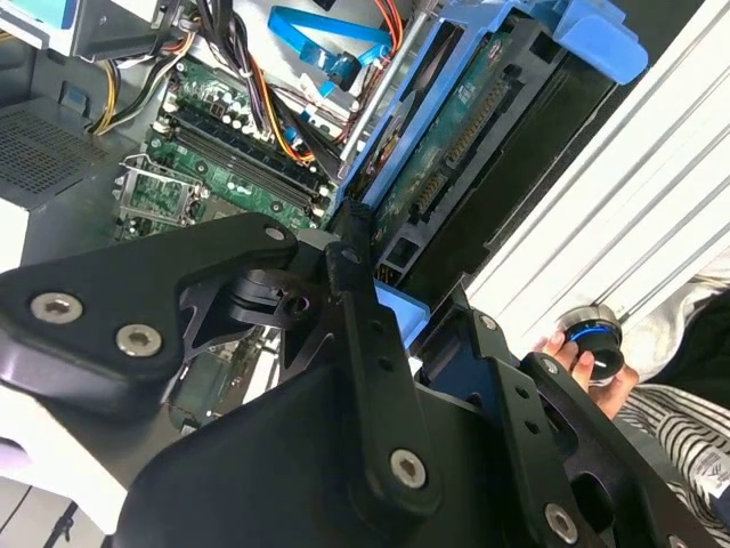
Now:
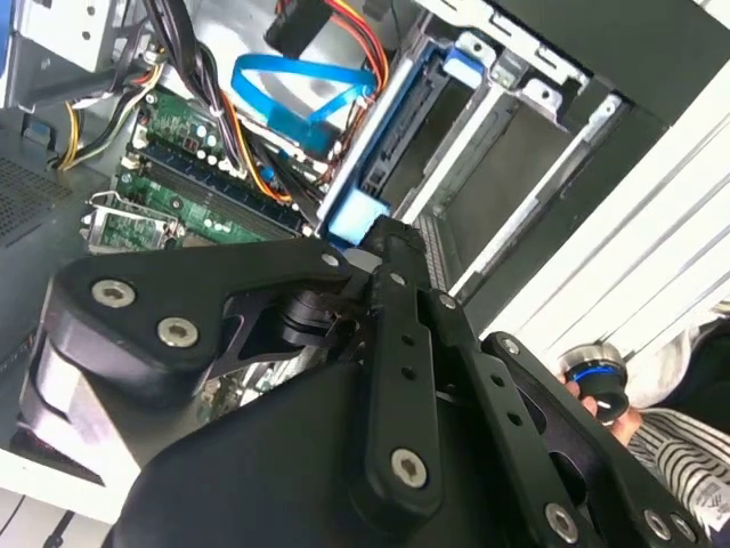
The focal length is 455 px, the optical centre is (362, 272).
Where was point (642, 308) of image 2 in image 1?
[635, 271]
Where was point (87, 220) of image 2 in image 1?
[120, 182]
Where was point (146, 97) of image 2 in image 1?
[177, 65]
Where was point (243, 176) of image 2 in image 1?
[266, 138]
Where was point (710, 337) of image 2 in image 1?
[702, 313]
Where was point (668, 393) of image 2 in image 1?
[665, 365]
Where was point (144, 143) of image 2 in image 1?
[174, 107]
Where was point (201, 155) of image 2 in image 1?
[226, 120]
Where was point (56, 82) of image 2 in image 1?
[109, 39]
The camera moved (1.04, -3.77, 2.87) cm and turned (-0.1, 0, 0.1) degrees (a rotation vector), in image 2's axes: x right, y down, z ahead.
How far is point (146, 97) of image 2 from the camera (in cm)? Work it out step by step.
Match in image 1: (177, 65)
Lens distortion: small
With the camera's turn undone = (177, 65) rotated by (0.1, 0, -0.1) degrees = (176, 64)
Parallax in y = 64 - 97 = -33 px
Pixels from centre = 64 - 272 = -208 px
Depth = (focal length * move down - pixels from centre * move ahead) / parallax = (455 * (-3.77) - (-208) * 2.87) / (-33) = (-1715.35 - (-596.96)) / (-33) = -1118.39 / (-33) = 33.9 cm
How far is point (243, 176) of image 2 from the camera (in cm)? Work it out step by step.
Match in image 1: (266, 138)
Lens distortion: small
With the camera's turn undone = (266, 138) rotated by (0.1, 0, -0.1) degrees = (266, 137)
Parallax in y = 137 - 176 = -39 px
Pixels from centre = 137 - 272 = -135 px
Depth = (focal length * move down - pixels from centre * move ahead) / parallax = (455 * (-3.77) - (-135) * 2.87) / (-39) = (-1715.35 - (-387.45)) / (-39) = -1327.9 / (-39) = 34.0 cm
